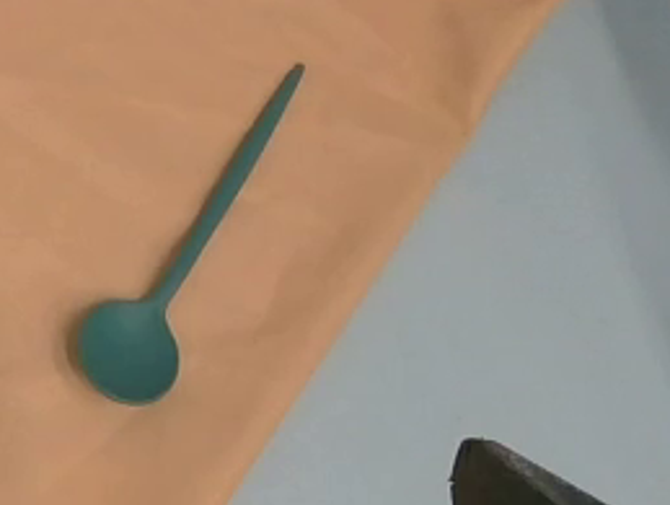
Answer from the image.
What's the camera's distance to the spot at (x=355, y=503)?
416 mm
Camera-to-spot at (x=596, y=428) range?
484 mm
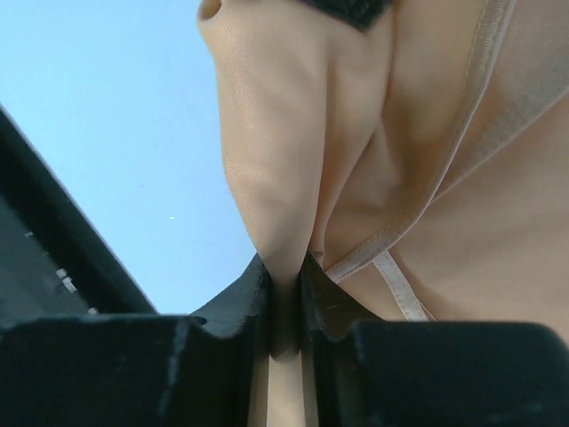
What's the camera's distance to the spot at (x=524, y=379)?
30 mm
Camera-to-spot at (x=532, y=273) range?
142 mm
